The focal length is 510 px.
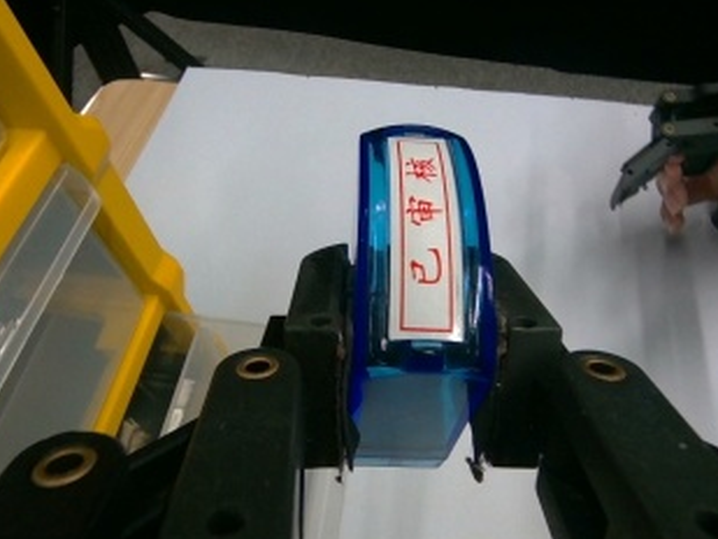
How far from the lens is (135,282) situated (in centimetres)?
21.1

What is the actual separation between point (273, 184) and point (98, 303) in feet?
0.819

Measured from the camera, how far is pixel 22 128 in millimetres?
142

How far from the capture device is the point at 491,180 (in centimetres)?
42.2

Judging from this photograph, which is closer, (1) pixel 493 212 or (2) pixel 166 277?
(2) pixel 166 277

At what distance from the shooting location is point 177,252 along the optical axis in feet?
1.263

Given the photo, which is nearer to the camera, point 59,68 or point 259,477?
point 259,477

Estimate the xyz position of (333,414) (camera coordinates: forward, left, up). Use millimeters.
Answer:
(81, 4, -23)

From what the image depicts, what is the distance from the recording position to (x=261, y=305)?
359mm

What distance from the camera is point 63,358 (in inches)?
6.79

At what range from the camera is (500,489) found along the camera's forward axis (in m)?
0.290

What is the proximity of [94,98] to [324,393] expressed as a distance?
0.554 metres

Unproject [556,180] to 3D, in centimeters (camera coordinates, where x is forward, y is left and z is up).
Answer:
(42.0, -16.4, 7.4)

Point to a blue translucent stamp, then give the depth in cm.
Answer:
[424,298], 7.2 cm

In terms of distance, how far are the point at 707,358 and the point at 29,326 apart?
379 millimetres

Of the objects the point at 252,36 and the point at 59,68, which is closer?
the point at 59,68

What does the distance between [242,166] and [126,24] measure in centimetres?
117.7

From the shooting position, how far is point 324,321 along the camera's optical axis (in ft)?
0.263
